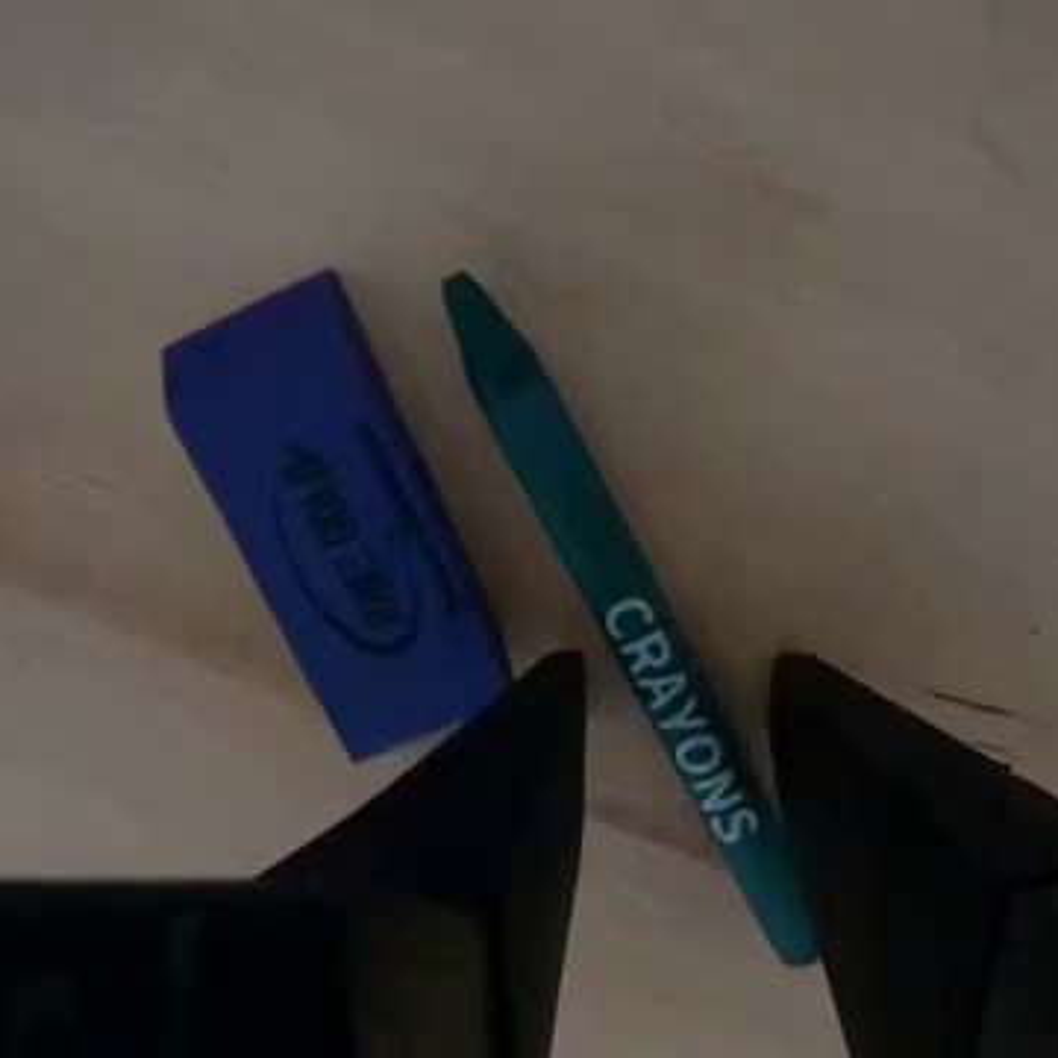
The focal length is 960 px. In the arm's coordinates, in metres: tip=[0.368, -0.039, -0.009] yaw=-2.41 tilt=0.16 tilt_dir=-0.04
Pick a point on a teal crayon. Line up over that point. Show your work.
Teal crayon: pixel (639, 627)
Where the gripper would land: (699, 703)
Offset right in the picture ≈ -0.006 m
Offset up in the picture ≈ 0.010 m
Picture right, in the arm's axes = (cos(yaw), sin(yaw)) = (cos(-2.41), sin(-2.41)) = (-0.744, -0.668)
Picture up, in the arm's axes = (-sin(yaw), cos(yaw)) = (0.668, -0.744)
Move = offset right · picture right + offset up · picture up = -0.006 · (-0.744, -0.668) + 0.010 · (0.668, -0.744) = (0.011, -0.003) m
Target = tip + move = (0.368, -0.039) + (0.011, -0.003) = (0.379, -0.042) m
Distance to move = √(0.011² + (-0.003)²) = 0.011 m
Lined up already (within 0.02 m)? 0.011 < 0.02, so yes
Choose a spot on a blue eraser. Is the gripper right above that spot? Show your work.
Blue eraser: pixel (327, 559)
Where the gripper would land: (699, 703)
Offset right in the picture ≈ -0.041 m
Offset up in the picture ≈ 0.018 m
Picture right, in the arm's axes = (cos(yaw), sin(yaw)) = (cos(-2.41), sin(-2.41)) = (-0.744, -0.668)
Picture up, in the arm's axes = (-sin(yaw), cos(yaw)) = (0.668, -0.744)
Move = offset right · picture right + offset up · picture up = -0.041 · (-0.744, -0.668) + 0.018 · (0.668, -0.744) = (0.043, 0.014) m
Target = tip + move = (0.368, -0.039) + (0.043, 0.014) = (0.411, -0.025) m
Distance to move = √(0.043² + 0.014²) = 0.045 m
Lined up (within 0.02 m)? 0.045 ≥ 0.02, so no
